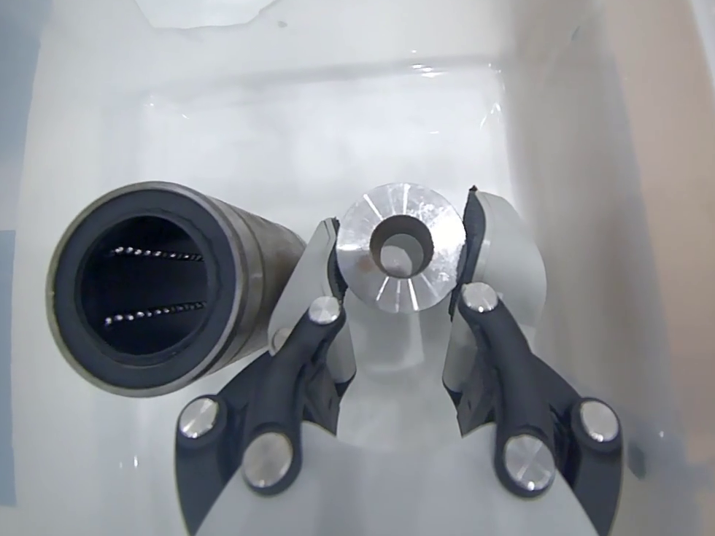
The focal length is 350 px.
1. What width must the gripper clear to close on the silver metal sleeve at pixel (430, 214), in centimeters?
About 3.7 centimeters, judging by the image.
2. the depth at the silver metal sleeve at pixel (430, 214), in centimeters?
10.4 centimeters, roughly.
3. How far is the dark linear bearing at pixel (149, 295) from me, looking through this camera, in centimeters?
Maybe 10.2 centimeters.
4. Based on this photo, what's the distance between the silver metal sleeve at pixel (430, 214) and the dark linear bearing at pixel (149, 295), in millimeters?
It comes to 85 millimeters.
